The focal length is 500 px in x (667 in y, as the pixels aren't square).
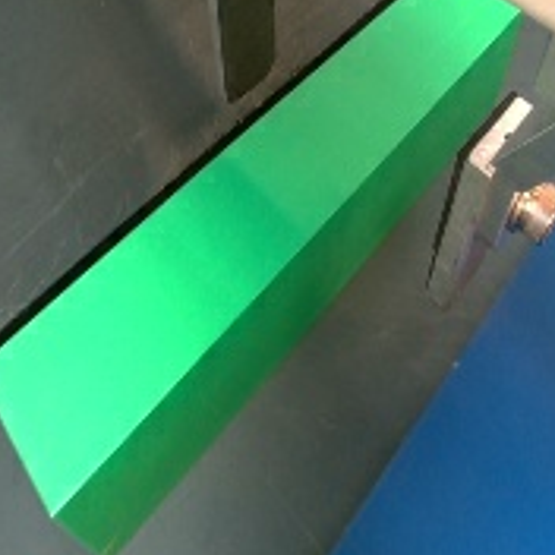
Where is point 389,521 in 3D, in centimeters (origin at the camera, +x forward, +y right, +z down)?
(10.3, 2.4, 3.8)

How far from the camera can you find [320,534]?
137 millimetres

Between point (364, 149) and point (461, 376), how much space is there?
6.0cm

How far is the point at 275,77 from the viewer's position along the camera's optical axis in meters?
0.20

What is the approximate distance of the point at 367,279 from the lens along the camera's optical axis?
173mm

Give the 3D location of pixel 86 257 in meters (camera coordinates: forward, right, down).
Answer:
(0.174, -0.066, -0.005)

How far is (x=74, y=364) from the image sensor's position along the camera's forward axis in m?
0.12

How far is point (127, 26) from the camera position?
17.3 centimetres

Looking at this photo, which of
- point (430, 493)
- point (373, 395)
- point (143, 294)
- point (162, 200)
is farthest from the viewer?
point (162, 200)

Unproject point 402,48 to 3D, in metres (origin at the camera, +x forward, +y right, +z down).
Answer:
(0.171, 0.044, -0.061)

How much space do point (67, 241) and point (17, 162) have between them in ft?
0.08

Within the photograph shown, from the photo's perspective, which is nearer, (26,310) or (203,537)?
(203,537)

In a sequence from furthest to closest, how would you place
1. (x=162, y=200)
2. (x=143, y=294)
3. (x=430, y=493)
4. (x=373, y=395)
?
(x=162, y=200) > (x=373, y=395) > (x=143, y=294) > (x=430, y=493)

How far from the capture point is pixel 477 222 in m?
0.11

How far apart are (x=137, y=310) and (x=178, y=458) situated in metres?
0.03

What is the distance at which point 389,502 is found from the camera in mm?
104

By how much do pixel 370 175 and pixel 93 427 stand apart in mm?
90

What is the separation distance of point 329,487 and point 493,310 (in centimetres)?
5.9

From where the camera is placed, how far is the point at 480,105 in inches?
7.67

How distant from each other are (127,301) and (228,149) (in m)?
0.05

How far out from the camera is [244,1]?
13.4 centimetres

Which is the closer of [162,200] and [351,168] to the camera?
[351,168]
